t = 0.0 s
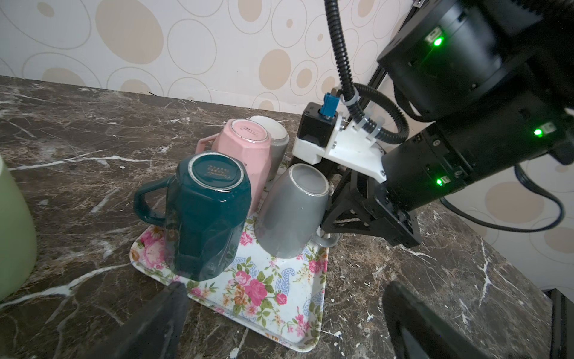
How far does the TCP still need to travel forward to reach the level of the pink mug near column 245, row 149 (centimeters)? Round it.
15

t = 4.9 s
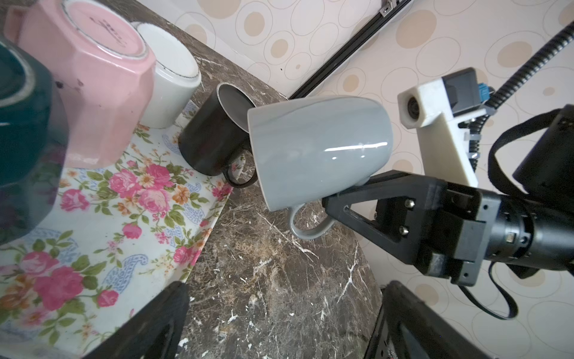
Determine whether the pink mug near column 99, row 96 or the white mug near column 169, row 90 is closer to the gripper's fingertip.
pink mug

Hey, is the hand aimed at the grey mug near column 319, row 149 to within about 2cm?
No.

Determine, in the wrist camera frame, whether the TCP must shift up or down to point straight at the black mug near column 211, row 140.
up

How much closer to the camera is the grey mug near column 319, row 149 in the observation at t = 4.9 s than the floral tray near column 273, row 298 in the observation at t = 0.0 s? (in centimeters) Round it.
9

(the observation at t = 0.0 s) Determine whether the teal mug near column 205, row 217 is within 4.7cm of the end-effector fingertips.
No.

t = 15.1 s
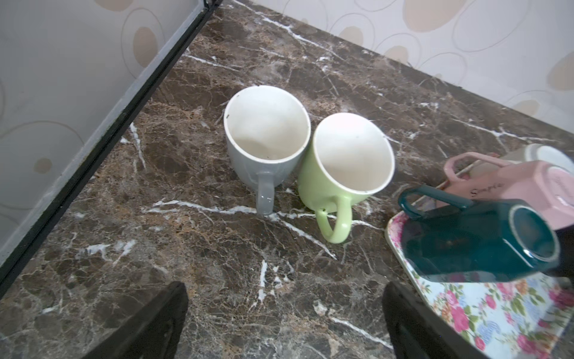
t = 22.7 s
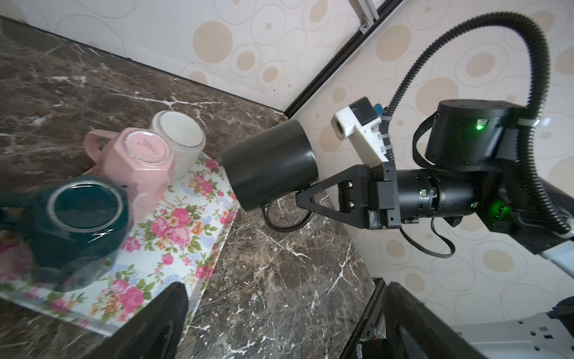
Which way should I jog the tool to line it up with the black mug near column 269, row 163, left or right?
left

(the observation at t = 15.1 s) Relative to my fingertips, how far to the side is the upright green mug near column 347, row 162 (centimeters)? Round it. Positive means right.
+8

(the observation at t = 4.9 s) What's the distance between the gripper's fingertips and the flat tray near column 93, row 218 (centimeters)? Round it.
19

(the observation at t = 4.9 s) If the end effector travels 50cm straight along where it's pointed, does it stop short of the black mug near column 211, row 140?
No.

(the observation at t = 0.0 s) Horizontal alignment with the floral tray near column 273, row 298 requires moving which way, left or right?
left

